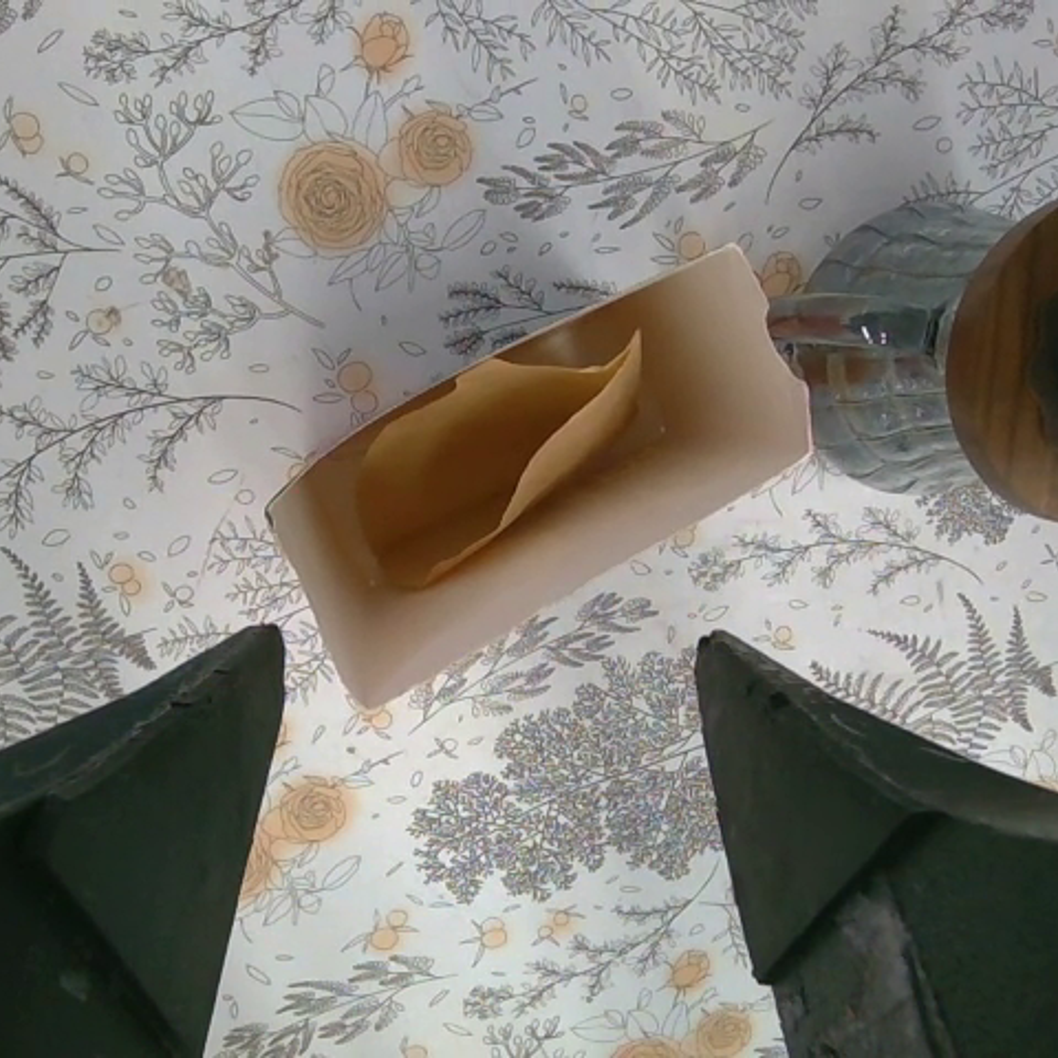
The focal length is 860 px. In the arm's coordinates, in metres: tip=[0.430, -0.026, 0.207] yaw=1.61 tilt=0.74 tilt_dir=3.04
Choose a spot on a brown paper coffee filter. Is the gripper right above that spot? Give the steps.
Brown paper coffee filter: at (472, 457)
Where the gripper would land: (434, 524)
Error right in the picture ≈ 0.012 m
Error up in the picture ≈ 0.027 m
Picture right, in the arm's axes = (cos(yaw), sin(yaw)) = (cos(1.61), sin(1.61)) = (-0.039, 0.999)
Picture up, in the arm's axes = (-sin(yaw), cos(yaw)) = (-0.999, -0.039)
Move = error right * picture right + error up * picture up = 0.012 * (-0.039, 0.999) + 0.027 * (-0.999, -0.039) = (-0.027, 0.011) m
New position = tip + move = (0.430, -0.026) + (-0.027, 0.011) = (0.403, -0.015) m
Length of the move = sqrt((-0.027)^2 + 0.011^2) = 0.029 m
Lined up (within 0.02 m)? 0.029 >= 0.02, so no
